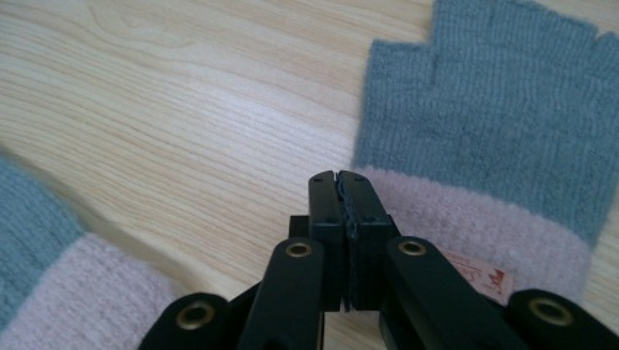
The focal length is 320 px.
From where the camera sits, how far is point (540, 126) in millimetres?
124

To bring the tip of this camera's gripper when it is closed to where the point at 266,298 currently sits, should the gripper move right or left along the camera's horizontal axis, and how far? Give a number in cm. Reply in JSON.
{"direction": "left", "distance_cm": 1.6}

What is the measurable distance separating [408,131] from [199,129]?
3.81 inches

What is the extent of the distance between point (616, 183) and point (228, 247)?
157mm

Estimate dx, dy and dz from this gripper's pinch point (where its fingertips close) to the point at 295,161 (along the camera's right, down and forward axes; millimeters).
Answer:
(-15, -13, 30)

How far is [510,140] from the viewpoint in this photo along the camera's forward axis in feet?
0.380

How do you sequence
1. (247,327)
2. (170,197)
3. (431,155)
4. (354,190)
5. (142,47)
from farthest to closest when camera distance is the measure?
1. (142,47)
2. (170,197)
3. (431,155)
4. (354,190)
5. (247,327)

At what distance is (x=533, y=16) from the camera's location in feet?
0.504

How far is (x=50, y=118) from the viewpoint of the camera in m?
0.165

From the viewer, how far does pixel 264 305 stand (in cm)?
5.3

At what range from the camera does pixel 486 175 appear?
0.370 feet

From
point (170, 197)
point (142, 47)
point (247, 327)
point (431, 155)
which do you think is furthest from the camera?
point (142, 47)

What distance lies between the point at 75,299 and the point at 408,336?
118 millimetres

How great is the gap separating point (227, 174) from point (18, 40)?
164 millimetres

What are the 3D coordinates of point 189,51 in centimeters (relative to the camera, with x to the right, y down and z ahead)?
(-6.5, -6.7, 17.1)

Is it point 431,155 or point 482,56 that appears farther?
point 482,56

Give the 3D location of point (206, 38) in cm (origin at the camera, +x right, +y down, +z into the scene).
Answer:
(-5.6, -7.5, 17.3)

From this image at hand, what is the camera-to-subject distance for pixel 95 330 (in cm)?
10.9

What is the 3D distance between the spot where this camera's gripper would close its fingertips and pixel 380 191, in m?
0.018

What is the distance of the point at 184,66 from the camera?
168mm

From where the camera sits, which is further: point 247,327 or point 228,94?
point 228,94

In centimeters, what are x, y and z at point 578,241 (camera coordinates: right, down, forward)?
(10.1, 2.5, 11.8)

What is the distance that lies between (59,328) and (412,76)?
16.8cm

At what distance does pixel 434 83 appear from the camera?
13.5cm

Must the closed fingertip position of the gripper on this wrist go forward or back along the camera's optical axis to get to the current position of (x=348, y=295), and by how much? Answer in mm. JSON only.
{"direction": "back", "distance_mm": 35}

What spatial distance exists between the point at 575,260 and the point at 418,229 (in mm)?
64

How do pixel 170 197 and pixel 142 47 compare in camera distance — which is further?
pixel 142 47
